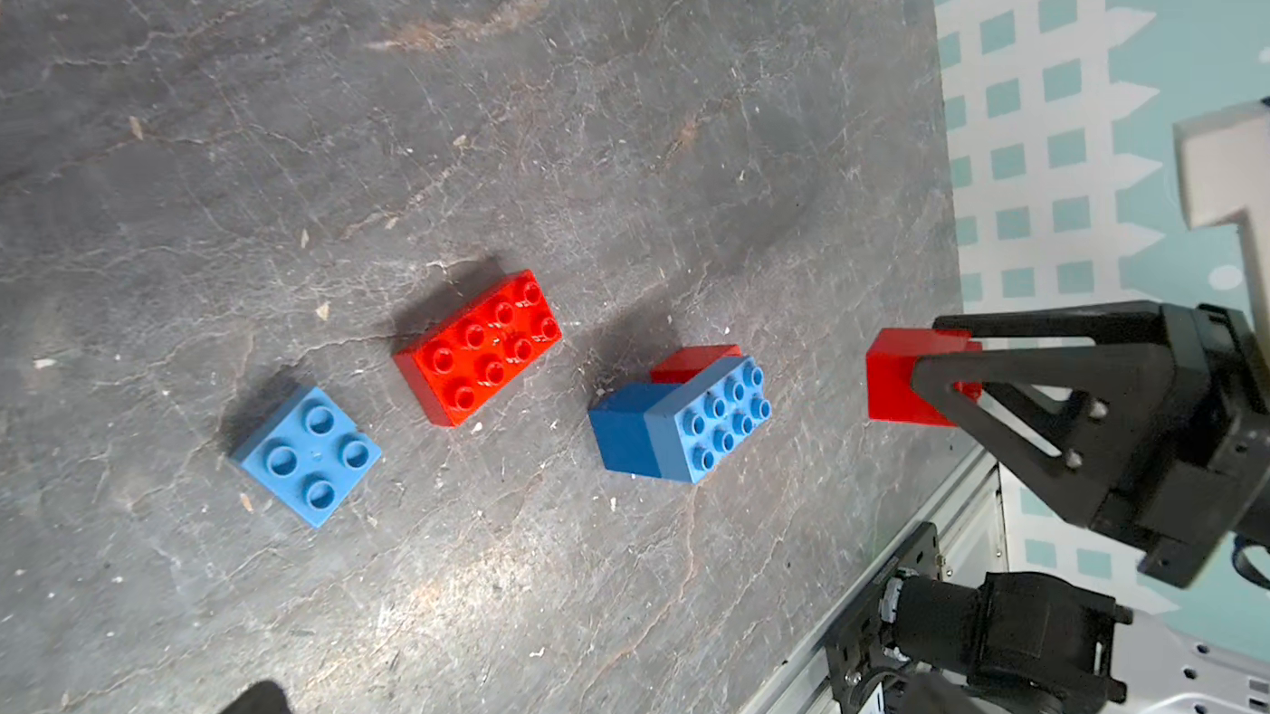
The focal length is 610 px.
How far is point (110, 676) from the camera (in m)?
0.176
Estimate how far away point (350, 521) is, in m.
0.222
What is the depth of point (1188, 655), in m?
0.387
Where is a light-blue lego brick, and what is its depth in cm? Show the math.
Position in the image: (309, 454)
Edges: (269, 419), (351, 489)
Size in the image = √((351 − 269)² + (489 − 419)²) = 108 px
Physical size ≈ 3.3 cm
Depth = focal length × physical size / size in the image = 610 × 3.3 / 108 = 18.6 cm
